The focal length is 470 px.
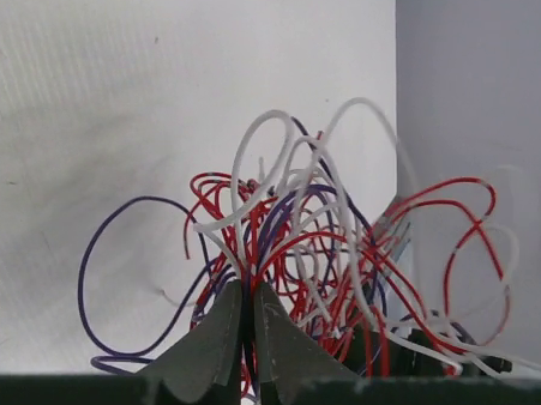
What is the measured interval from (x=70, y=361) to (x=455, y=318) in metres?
0.68

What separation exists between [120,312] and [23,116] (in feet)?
0.32

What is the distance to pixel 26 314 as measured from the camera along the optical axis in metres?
0.17

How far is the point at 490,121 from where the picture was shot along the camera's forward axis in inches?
24.98

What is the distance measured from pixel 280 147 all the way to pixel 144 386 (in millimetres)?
314

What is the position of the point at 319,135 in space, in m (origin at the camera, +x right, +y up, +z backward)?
(0.040, 0.054, -0.396)

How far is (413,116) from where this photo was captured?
26.57 inches

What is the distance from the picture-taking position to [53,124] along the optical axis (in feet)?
0.59

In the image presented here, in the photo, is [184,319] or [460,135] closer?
[184,319]

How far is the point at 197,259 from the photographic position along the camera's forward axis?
267 millimetres

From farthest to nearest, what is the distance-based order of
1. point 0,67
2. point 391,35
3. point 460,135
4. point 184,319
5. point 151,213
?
point 460,135, point 391,35, point 184,319, point 151,213, point 0,67

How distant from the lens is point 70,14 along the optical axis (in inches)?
7.26

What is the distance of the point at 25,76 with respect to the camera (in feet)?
0.56

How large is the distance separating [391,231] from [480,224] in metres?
0.13

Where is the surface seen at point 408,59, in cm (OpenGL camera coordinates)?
(18.3, 18.9, -64.6)

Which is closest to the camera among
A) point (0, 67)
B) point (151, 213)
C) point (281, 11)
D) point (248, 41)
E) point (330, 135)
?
point (0, 67)

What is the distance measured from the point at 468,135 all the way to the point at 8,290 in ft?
2.03

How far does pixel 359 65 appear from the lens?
47.8 centimetres

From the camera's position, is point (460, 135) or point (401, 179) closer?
point (460, 135)

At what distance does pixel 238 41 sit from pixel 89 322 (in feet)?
0.60

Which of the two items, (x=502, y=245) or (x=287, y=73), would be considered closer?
(x=287, y=73)

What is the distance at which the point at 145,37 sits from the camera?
22.1cm

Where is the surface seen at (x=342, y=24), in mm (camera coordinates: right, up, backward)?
(63, 156, -429)
